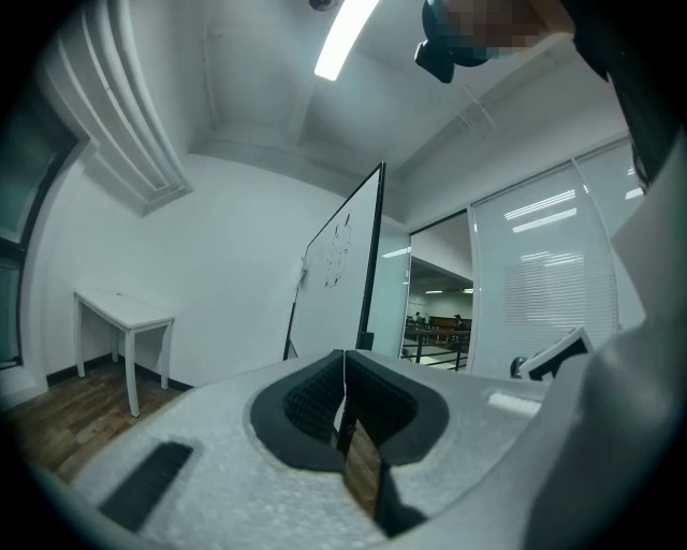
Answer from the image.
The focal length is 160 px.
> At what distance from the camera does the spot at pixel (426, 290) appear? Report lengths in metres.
2.524 m
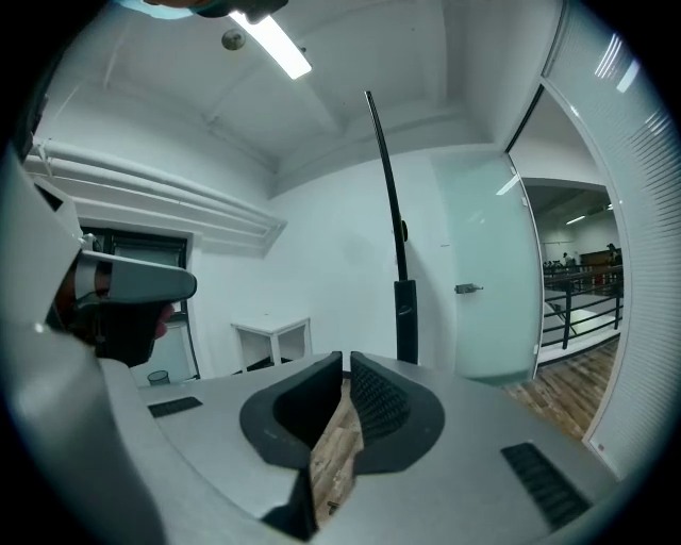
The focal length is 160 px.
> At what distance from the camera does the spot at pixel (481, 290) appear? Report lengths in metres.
1.240 m
